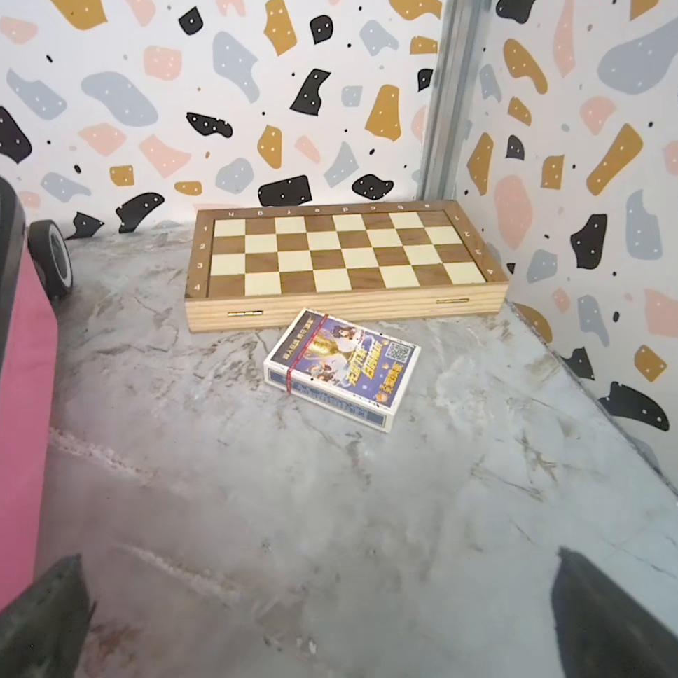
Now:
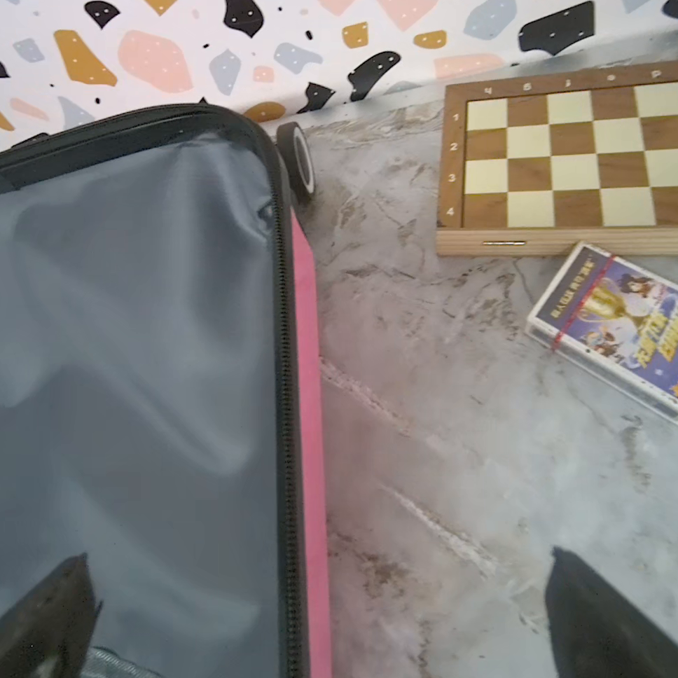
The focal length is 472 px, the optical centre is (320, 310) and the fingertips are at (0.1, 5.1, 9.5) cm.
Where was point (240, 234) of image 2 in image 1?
out of view
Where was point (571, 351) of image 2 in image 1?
[301, 384]
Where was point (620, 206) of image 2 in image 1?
[327, 280]
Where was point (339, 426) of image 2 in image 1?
[72, 494]
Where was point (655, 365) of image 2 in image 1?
[362, 383]
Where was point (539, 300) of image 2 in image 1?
[273, 349]
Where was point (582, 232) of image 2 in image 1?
[303, 298]
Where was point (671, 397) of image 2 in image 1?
[375, 403]
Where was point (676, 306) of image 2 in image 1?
[372, 342]
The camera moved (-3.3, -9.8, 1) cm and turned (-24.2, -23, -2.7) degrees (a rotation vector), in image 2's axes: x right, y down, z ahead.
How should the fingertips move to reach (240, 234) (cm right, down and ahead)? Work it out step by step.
Same point in image 1: out of view, so can't triangulate
Depth: about 26.6 cm
Right of the camera: about -4.5 cm
Down from the camera: about -4.0 cm
Offset = (right, down, depth) - fingertips = (-4.5, -4.0, 26.6) - (0.1, 5.1, 9.5) = (-4.6, -9.1, 17.1) cm
Between the fingers? no
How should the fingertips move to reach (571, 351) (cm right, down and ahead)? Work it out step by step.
Same point in image 1: (301, 384)
Lens distortion: small
With the camera's turn undone = (301, 384) rotated by (24.2, 23, 2.7) degrees = (505, 180)
Parallax in y = 180 - 351 = -171 px
Pixels from centre = 180 - 310 = -130 px
Depth = (focal length * move down - pixels from centre * move ahead) / parallax = (472 * (-9.8) - (-130) * 1) / (-171) = (-4625.6 - (-130)) / (-171) = -4495.6 / (-171) = 26.3 cm
Right of the camera: about 14.0 cm
Down from the camera: about 2.1 cm
Offset = (right, down, depth) - fingertips = (14.0, 2.1, 26.3) - (0.1, 5.1, 9.5) = (13.9, -3.0, 16.8) cm
Between the fingers? no
